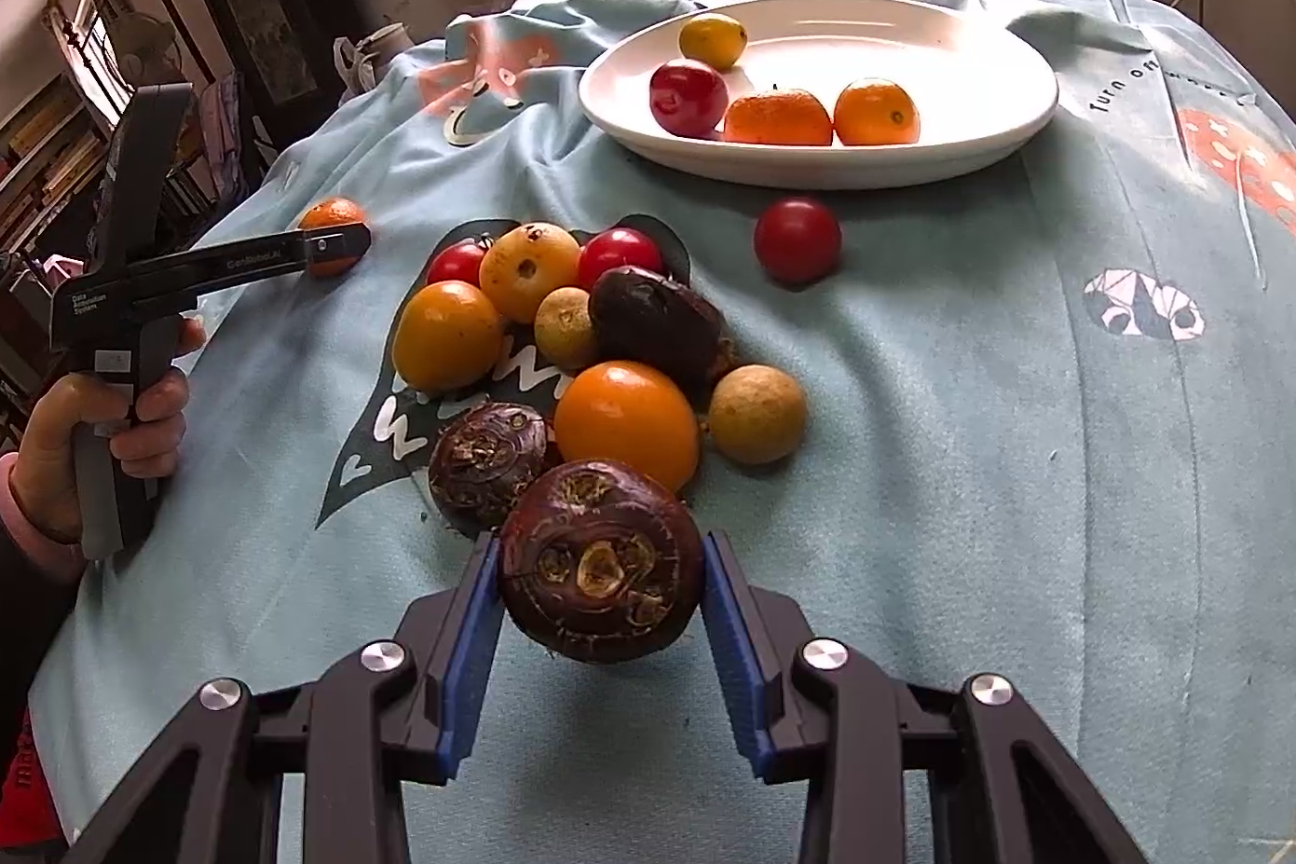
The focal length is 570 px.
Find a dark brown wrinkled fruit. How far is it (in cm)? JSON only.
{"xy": [601, 553], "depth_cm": 10.8}
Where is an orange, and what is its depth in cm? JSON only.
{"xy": [626, 414], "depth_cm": 14.2}
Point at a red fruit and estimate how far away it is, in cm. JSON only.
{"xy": [798, 238], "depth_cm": 17.6}
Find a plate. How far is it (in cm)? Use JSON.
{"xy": [984, 90], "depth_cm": 22.8}
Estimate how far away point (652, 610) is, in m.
0.104
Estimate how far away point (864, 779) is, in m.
0.050
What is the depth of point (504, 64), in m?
0.387
